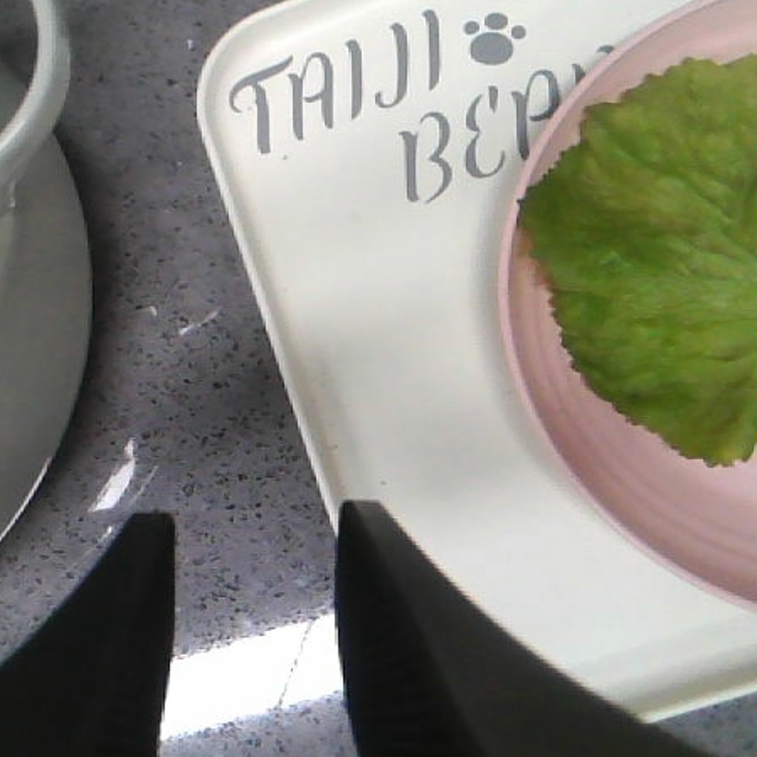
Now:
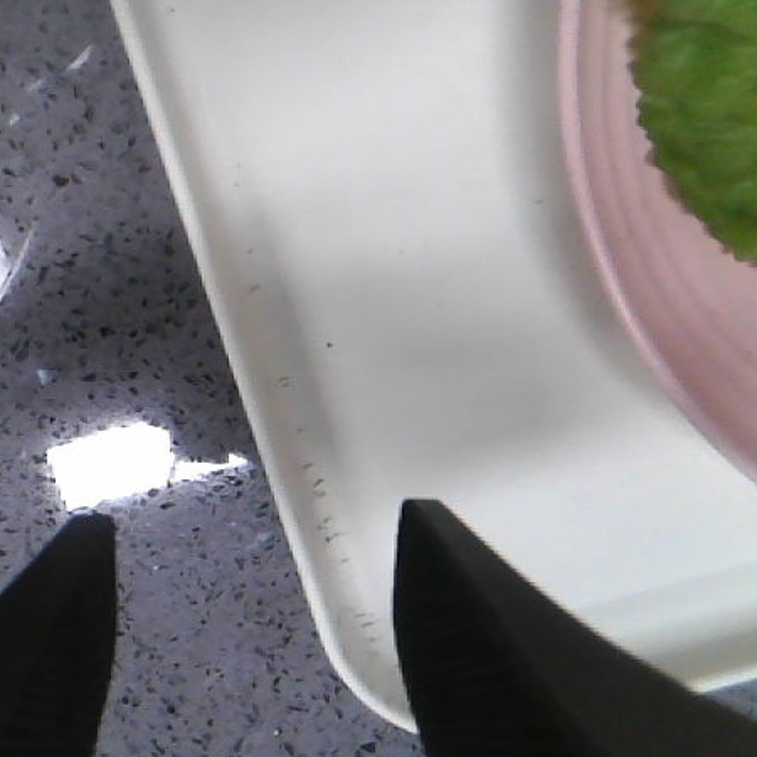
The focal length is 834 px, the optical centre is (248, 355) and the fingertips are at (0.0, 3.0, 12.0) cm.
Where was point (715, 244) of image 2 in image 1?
[620, 416]
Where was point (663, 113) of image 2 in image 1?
[576, 339]
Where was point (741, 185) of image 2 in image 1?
[631, 380]
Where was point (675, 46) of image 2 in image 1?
[573, 303]
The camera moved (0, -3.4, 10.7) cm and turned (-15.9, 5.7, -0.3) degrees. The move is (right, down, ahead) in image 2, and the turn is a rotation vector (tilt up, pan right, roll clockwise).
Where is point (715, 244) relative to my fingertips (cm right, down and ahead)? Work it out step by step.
Same point in image 1: (620, 416)
Lens distortion: small
Without the rotation = (620, 416) rotated by (15.9, -5.7, 0.3) degrees = (530, 186)
Disparity in x = 530 − 715 = -185 px
Pixels from centre = 530 − 248 = 282 px
Depth = (focal length × move right − pixels from centre × move ahead) / disparity = (834 × 0 − 282 × 10.7) / (-185) = (0 − 3017.4) / (-185) = -3017.4 / (-185) = 16.3 cm
Right of the camera = (x − centre x) × depth / focal length = (715 − 248) × 16.3 / 834 = 9.1 cm
Down from the camera = (y − centre y) × depth / focal length = (244 − 355) × 16.3 / 834 = -2.2 cm
From the fingertips = (right, down, depth) − fingertips = (9.1, -2.2, 16.3) − (0.0, 3.0, 12.0) = (9.1, -5.2, 4.3) cm
If I closed now, would that point be between the fingertips? no
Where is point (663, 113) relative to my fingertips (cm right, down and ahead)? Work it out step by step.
Same point in image 1: (576, 339)
Lens distortion: small
Without the rotation = (576, 339) rotated by (15.9, -5.7, 0.3) degrees = (496, 106)
Disparity in x = 496 − 663 = -167 px
Pixels from centre = 496 − 248 = 248 px
Depth = (focal length × move right − pixels from centre × move ahead) / disparity = (834 × 0 − 248 × 10.7) / (-167) = (0 − 2653.6) / (-167) = -2653.6 / (-167) = 15.9 cm
Right of the camera = (x − centre x) × depth / focal length = (663 − 248) × 15.9 / 834 = 7.9 cm
Down from the camera = (y − centre y) × depth / focal length = (113 − 355) × 15.9 / 834 = -4.6 cm
From the fingertips = (right, down, depth) − fingertips = (7.9, -4.6, 15.9) − (0.0, 3.0, 12.0) = (7.9, -7.6, 3.9) cm
If I closed now, would that point be between the fingertips? no
